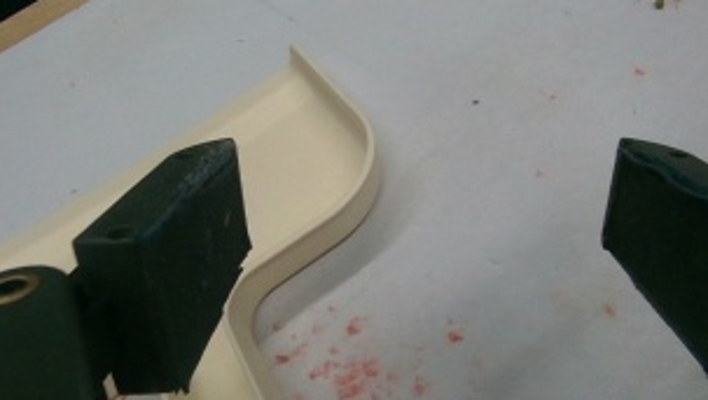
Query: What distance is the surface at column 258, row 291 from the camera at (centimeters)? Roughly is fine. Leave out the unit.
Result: 17
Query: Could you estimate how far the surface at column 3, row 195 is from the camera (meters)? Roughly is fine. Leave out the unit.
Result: 0.26
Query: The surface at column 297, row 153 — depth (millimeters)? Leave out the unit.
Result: 212
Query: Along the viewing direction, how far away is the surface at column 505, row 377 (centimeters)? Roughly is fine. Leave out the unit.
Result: 14
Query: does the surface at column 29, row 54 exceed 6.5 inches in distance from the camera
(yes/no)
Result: yes
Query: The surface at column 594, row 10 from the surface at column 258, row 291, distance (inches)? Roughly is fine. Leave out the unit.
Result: 7
